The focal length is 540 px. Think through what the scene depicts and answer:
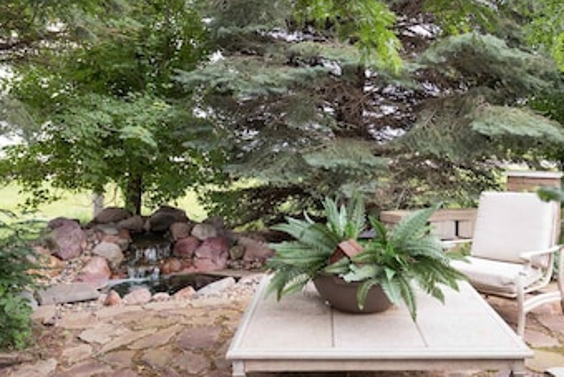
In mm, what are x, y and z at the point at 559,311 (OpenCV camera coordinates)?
(2007, 883, 3790)

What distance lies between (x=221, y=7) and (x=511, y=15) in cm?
299

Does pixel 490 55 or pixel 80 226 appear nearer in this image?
pixel 490 55

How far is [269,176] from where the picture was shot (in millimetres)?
5216

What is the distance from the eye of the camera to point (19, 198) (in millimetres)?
7957

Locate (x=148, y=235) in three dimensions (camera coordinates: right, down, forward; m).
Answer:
(-1.57, 0.53, 6.78)

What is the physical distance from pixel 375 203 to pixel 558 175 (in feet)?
6.20

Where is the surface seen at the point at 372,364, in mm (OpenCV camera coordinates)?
(364, 685, 2174)

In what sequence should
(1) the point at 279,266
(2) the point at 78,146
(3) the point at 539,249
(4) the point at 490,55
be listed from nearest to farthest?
1. (1) the point at 279,266
2. (3) the point at 539,249
3. (4) the point at 490,55
4. (2) the point at 78,146

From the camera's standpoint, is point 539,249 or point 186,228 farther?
point 186,228

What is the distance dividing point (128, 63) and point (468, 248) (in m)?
4.45

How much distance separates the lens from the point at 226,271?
19.3ft

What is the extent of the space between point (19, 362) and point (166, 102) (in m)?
3.94

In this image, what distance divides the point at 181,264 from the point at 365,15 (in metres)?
4.34

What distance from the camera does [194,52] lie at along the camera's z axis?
6.72 m

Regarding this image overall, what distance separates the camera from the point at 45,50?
547 cm

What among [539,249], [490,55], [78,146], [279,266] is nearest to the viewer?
[279,266]

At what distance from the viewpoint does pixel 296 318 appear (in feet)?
8.47

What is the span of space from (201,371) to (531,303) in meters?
2.03

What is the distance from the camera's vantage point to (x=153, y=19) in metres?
6.75

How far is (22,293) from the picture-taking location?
3723 millimetres

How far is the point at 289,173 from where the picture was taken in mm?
5223

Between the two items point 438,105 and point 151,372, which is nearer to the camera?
point 151,372
